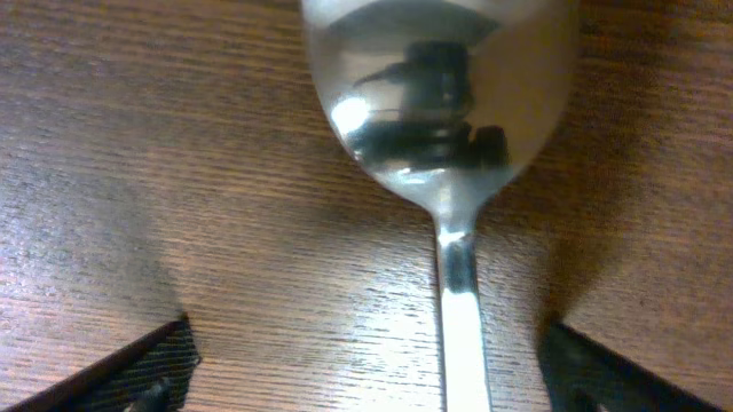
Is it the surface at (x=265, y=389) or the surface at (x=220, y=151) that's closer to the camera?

the surface at (x=220, y=151)

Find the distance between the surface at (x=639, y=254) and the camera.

8.7 cm

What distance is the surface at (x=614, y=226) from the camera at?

8.4 cm

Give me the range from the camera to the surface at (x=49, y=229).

8.6 cm

